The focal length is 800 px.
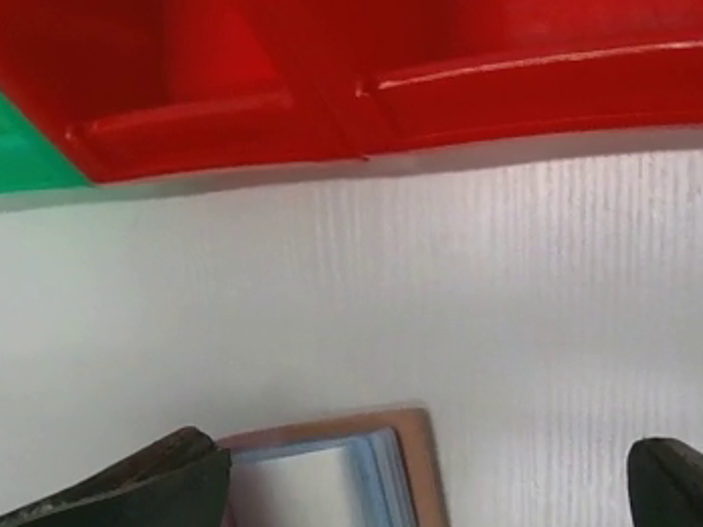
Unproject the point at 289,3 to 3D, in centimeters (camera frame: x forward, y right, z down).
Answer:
(20.9, -1.5, -6.5)

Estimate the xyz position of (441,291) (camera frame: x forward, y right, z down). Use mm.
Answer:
(267, 31, 10)

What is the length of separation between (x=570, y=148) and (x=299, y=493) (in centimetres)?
14.9

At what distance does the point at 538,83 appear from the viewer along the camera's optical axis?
0.205 metres

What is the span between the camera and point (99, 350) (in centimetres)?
36.1

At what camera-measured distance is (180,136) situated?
0.895 ft

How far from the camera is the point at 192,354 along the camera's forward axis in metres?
0.330

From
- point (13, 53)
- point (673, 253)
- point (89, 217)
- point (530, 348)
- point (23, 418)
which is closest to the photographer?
point (673, 253)

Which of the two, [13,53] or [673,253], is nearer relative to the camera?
[673,253]

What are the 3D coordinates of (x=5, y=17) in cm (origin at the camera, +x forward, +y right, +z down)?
(27.8, -11.1, -7.9)

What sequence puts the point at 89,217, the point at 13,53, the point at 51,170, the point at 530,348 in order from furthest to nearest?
the point at 89,217 > the point at 51,170 > the point at 13,53 > the point at 530,348

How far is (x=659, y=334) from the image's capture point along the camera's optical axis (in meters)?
0.226

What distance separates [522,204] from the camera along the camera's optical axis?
0.820 feet

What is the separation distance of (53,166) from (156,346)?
0.266 feet

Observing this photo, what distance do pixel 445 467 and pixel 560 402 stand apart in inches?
1.92

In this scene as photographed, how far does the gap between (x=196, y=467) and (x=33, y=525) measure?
0.041 m

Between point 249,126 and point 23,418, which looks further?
point 23,418

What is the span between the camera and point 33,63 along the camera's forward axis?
284 mm

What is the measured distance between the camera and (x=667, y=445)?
123 millimetres

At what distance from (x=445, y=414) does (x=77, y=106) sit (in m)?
0.168

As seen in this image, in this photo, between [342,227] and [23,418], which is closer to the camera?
[342,227]

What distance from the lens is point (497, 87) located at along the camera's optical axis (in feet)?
0.690

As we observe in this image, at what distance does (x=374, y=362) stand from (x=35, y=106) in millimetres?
144
